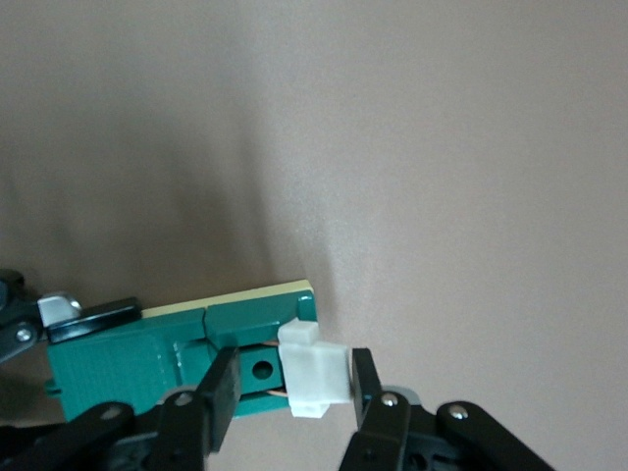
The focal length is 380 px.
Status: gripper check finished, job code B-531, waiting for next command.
If I'm looking through this camera, how far away is pixel 294,19 (inches)? Just the number. -> 7.6
Tell me the distance from the viewpoint to the white slider located at 314,379. Give it in inches. Just the number. -> 6.2
Pick the nearer of pixel 62,93 and pixel 355,429. -> pixel 62,93
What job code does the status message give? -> B-531
What's the 3D distance the white slider located at 314,379 to pixel 53,319 (inches)? Just the number. -> 4.6
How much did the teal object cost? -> Can't tell from the photo.
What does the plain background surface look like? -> It is a smooth, greyish-beige surface with no printed pattern.
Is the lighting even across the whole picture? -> No, the left side is darkened by soft shadows while the right side is brighter.
